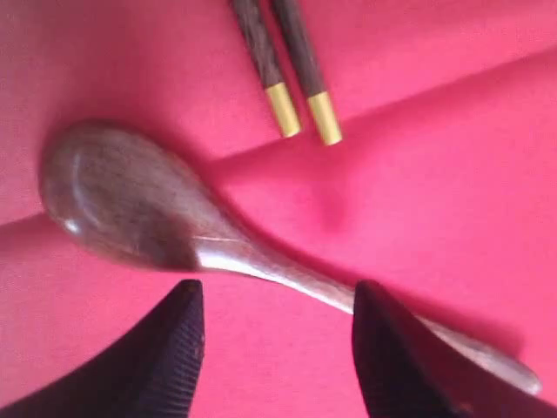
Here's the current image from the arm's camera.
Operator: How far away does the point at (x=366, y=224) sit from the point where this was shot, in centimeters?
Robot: 14.1 centimeters.
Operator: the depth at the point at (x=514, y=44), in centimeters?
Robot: 12.9 centimeters.
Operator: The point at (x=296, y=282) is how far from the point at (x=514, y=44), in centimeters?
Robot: 9.8 centimeters.
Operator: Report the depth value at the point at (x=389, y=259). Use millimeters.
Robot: 145 millimeters.
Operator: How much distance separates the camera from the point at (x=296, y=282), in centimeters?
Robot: 13.9 centimeters.
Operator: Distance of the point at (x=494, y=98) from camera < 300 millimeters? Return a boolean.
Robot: True
